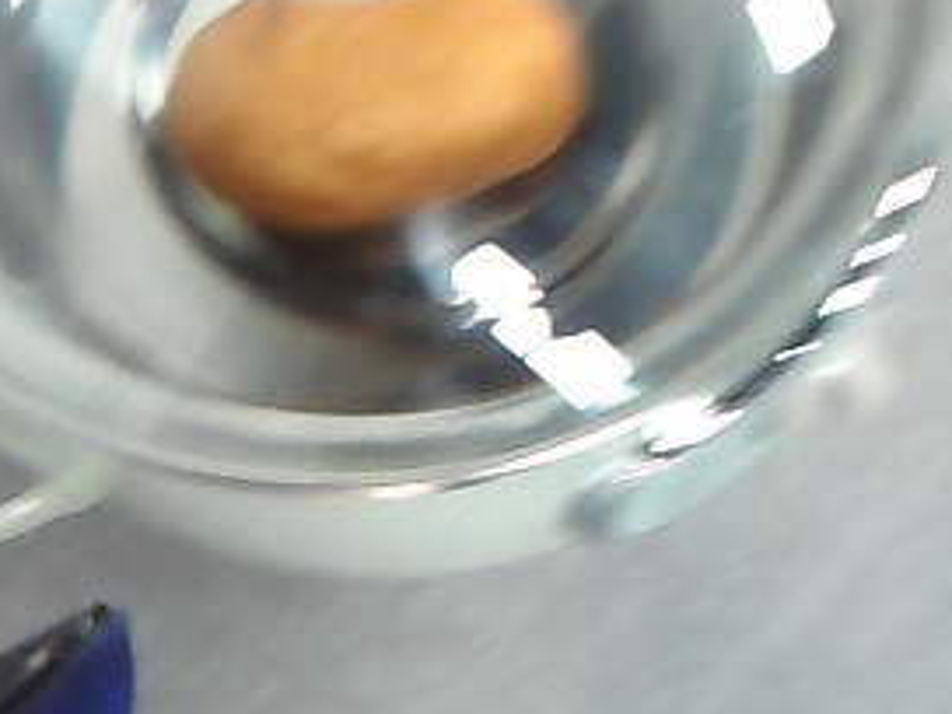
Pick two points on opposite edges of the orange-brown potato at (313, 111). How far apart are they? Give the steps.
True size ≈ 10.3 cm
Edges: (161, 138), (585, 65)
Size in pixels = sqrt((585 - 161)^2 + (138 - 65)^2) = 430 px
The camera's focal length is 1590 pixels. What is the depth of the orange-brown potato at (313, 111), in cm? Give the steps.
Depth = focal length * true size / size in pixels = 1590 * 10.3 / 430 = 38.1 cm
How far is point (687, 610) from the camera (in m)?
0.429
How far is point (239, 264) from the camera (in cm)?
40.0
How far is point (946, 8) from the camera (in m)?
0.317
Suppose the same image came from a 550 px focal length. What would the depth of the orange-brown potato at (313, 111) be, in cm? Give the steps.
Depth = focal length * true size / size in pixels = 550 * 10.3 / 430 = 13.2 cm
